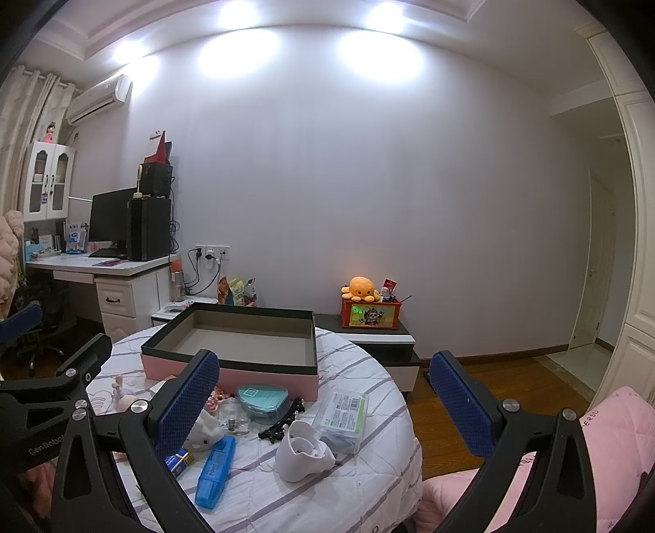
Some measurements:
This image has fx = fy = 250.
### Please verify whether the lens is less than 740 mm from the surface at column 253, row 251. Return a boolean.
False

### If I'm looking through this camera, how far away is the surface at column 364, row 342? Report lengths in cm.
124.9 cm

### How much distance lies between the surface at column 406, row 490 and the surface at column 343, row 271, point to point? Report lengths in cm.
137.9 cm

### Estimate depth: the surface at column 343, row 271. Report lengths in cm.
155.1 cm

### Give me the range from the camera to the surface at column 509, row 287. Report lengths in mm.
1610 mm

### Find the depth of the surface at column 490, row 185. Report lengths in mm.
1450 mm

